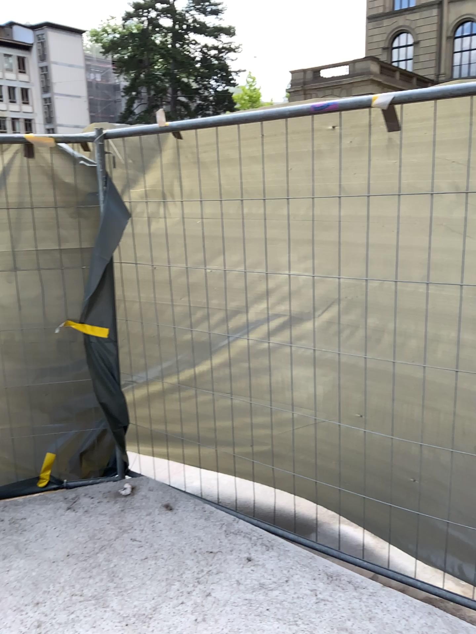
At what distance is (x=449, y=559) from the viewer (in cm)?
223

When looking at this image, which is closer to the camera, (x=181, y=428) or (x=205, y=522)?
(x=205, y=522)

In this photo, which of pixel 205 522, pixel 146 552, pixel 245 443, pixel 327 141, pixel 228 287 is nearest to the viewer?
pixel 327 141

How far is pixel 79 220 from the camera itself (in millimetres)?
2541

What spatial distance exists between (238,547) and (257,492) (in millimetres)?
775

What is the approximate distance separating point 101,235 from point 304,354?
1142 millimetres

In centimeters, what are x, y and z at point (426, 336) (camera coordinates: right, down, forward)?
(78, 9, 219)

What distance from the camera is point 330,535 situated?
2.56 meters

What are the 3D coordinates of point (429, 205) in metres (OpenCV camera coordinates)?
(0.70, -0.40, 1.95)

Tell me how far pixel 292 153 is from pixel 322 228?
34cm

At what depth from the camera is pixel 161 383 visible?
3.10 meters

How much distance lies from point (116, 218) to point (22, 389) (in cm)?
107

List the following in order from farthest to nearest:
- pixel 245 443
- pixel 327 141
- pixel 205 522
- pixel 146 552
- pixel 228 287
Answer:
pixel 245 443, pixel 228 287, pixel 205 522, pixel 146 552, pixel 327 141

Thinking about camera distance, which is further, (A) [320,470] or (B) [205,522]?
(A) [320,470]

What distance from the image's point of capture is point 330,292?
2398 mm

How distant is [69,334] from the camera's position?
2713 mm

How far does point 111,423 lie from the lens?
9.30 ft

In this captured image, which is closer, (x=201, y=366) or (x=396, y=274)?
(x=396, y=274)

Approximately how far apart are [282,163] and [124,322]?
1.45 metres

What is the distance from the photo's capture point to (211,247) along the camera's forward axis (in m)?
2.70

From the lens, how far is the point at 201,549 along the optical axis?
2141 mm

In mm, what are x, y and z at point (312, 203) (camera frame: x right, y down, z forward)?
(310, -474, 2232)

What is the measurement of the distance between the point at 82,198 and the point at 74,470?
4.86ft
